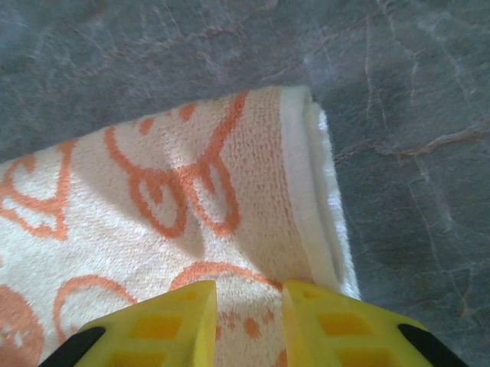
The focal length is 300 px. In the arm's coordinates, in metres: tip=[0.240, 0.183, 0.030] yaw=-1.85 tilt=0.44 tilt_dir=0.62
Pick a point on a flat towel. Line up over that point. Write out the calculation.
Flat towel: pixel (153, 206)
Going straight down, the gripper lands at: (258, 280)
Error right in the image ≈ -0.040 m
Error up in the image ≈ 0.022 m
Image right, in the arm's axes = (cos(yaw), sin(yaw)) = (cos(-1.85), sin(-1.85)) = (-0.276, -0.961)
Image up, in the arm's axes = (-sin(yaw), cos(yaw)) = (0.961, -0.276)
Move = error right * image right + error up * image up = -0.040 * (-0.276, -0.961) + 0.022 * (0.961, -0.276) = (0.032, 0.032) m
Target = tip + move = (0.240, 0.183) + (0.032, 0.032) = (0.272, 0.215) m
Length of the move = sqrt(0.032^2 + 0.032^2) = 0.045 m
Lined up to begin with (within 0.02 m)? 0.045 >= 0.02, so no
